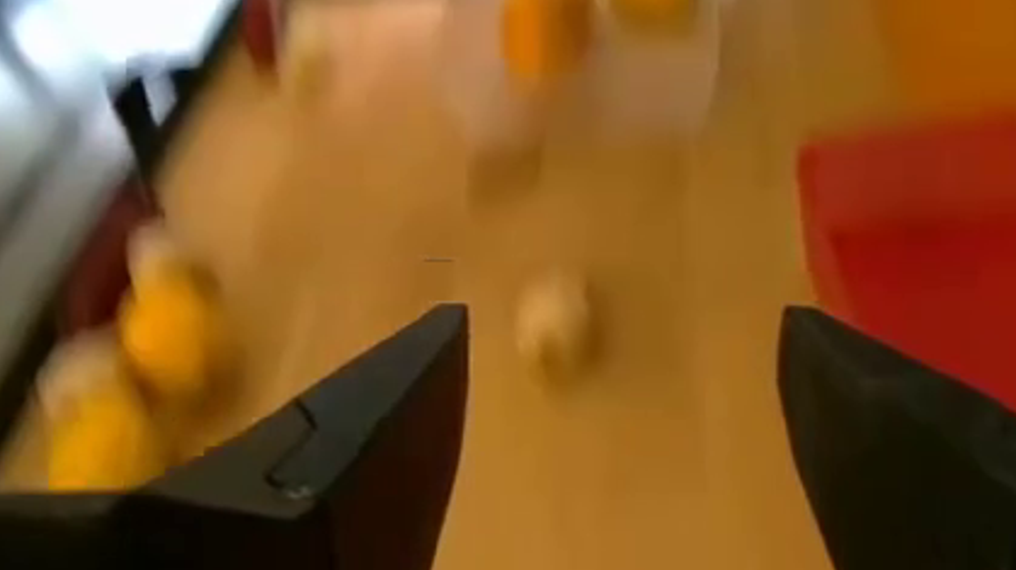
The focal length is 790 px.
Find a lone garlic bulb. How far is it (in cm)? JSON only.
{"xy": [551, 321], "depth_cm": 39.0}
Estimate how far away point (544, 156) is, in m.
0.524
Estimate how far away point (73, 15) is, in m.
2.624
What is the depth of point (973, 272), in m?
0.409
